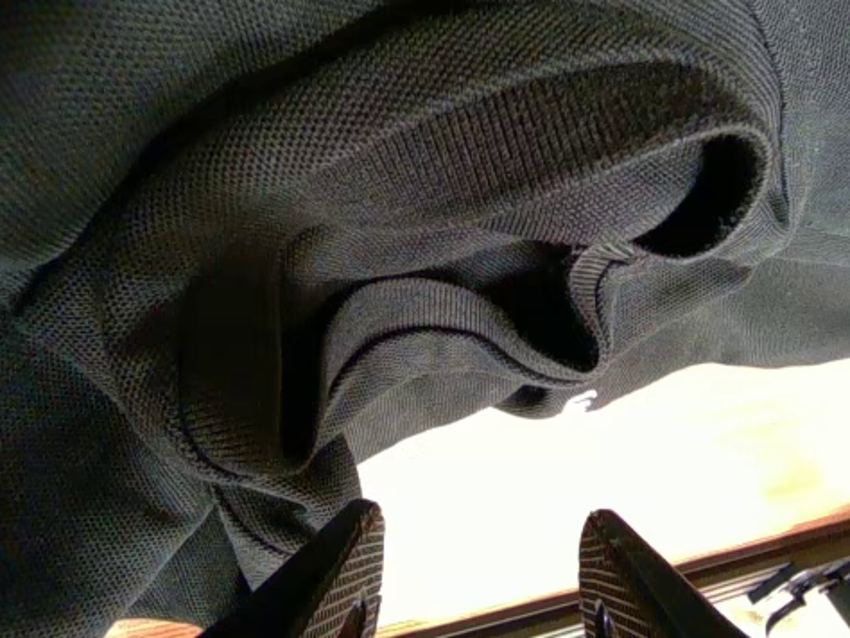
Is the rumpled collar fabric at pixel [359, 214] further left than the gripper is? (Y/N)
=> Y
